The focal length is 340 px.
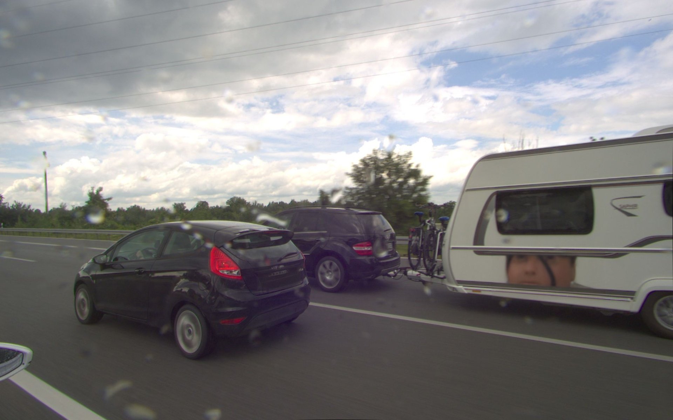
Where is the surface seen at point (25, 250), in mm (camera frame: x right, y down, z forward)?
(-15794, 1649, 17445)

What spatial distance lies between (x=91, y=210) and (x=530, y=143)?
166ft

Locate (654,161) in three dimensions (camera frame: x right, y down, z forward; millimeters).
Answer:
(3988, -661, 4316)

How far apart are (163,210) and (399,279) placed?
34.5 meters

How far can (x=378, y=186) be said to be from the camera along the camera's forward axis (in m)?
19.1

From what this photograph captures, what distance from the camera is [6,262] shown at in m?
12.4

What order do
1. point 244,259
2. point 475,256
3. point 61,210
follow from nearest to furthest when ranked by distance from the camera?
point 244,259, point 475,256, point 61,210

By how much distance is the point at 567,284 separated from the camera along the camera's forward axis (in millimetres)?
4756

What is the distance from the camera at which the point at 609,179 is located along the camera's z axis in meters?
4.56

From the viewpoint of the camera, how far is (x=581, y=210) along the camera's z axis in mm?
4717

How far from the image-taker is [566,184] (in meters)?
4.80

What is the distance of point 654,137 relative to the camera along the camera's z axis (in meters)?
4.30

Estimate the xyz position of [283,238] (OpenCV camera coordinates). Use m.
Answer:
(-0.49, 0.20, 3.13)

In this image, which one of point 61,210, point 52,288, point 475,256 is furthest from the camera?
point 61,210

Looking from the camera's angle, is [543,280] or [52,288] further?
[52,288]

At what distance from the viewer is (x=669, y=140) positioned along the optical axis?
4.22 meters

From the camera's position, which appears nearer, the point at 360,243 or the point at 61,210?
the point at 360,243

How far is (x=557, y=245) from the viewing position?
486 centimetres

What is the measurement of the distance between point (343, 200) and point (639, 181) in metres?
15.9

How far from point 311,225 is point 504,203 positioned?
9.90ft

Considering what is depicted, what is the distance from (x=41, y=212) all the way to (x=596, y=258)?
75028mm

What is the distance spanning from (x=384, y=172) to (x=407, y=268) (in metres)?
13.4
